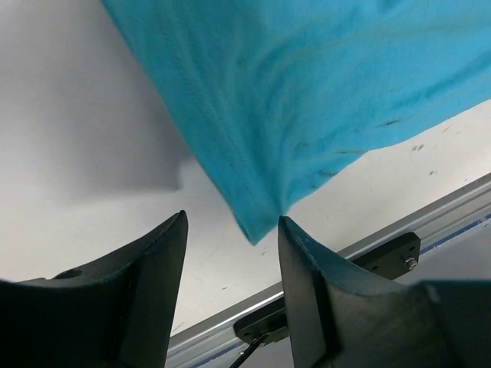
the teal cloth located at x=278, y=90 lateral displacement:
0.021 meters right
the teal cloth located at x=278, y=90 distance along gripper axis:
0.042 meters
